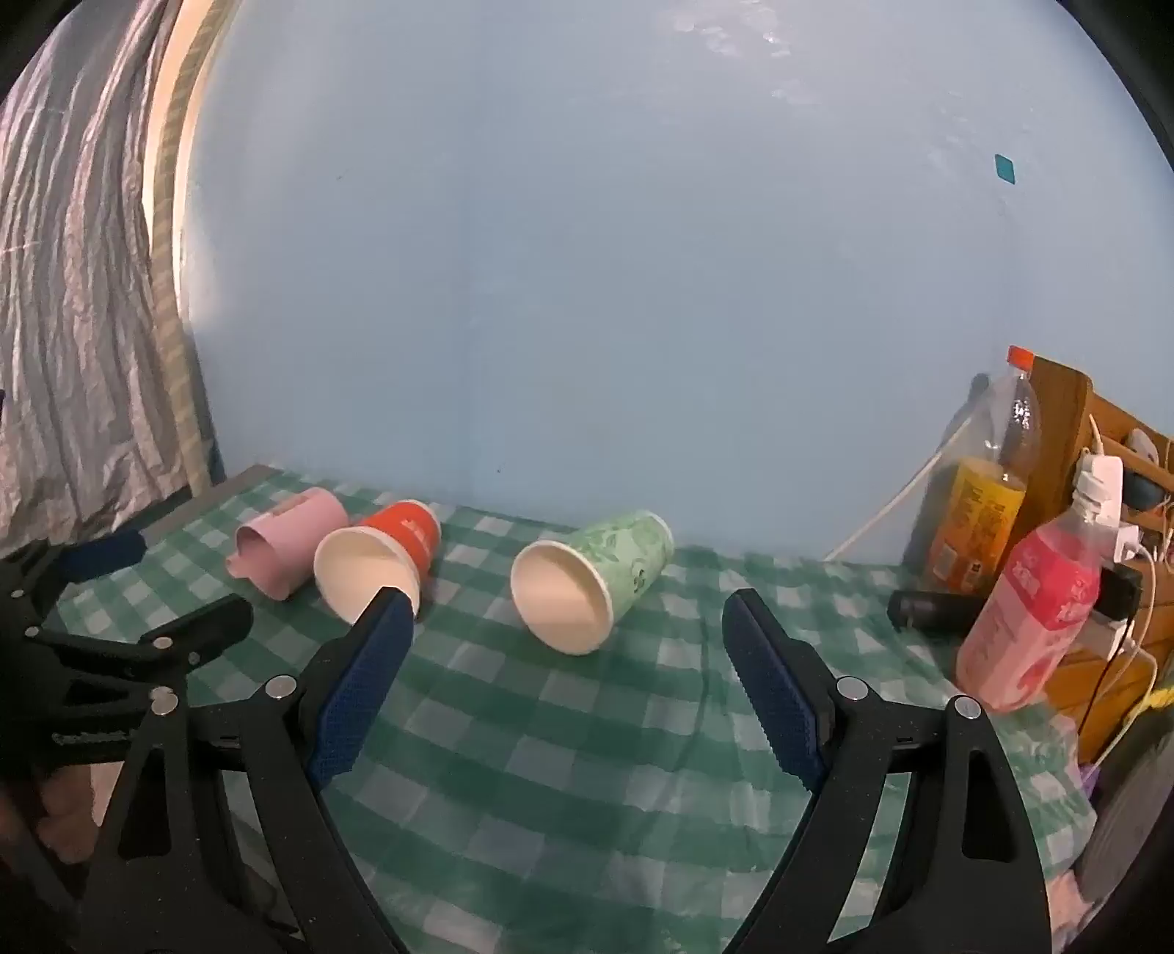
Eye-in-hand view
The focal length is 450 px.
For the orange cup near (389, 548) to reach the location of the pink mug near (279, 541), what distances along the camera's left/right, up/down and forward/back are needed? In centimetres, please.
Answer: Left by 9.8 centimeters, up by 0.1 centimeters, back by 0.8 centimeters.
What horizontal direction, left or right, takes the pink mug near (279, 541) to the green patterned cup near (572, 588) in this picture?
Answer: Right.
